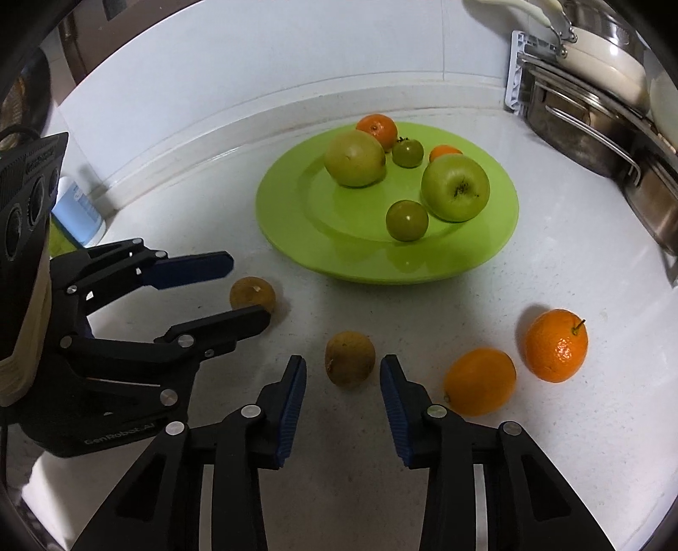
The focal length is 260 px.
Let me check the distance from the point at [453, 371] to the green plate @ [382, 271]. Best guess: 69 millimetres.
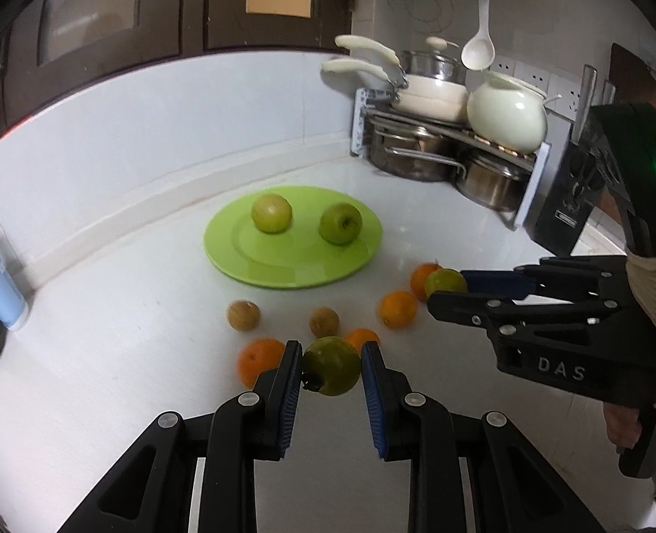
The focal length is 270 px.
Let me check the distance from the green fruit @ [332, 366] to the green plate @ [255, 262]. Best guess: 206 millimetres.
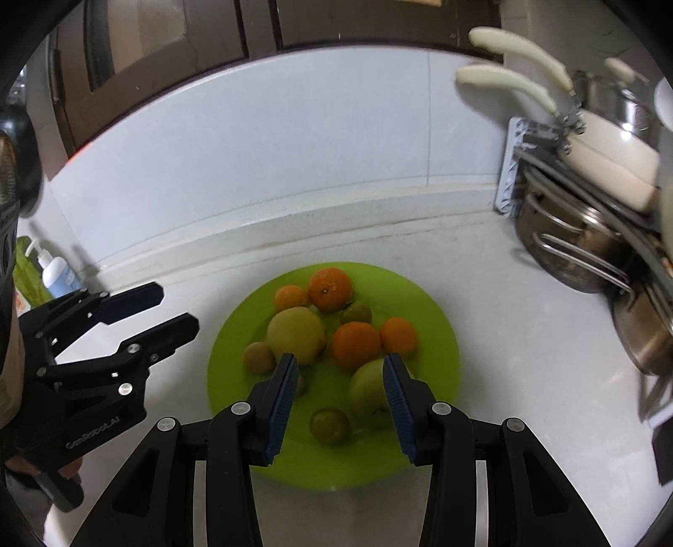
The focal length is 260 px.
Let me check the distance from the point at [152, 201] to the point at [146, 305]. Best guess: 225 millimetres.
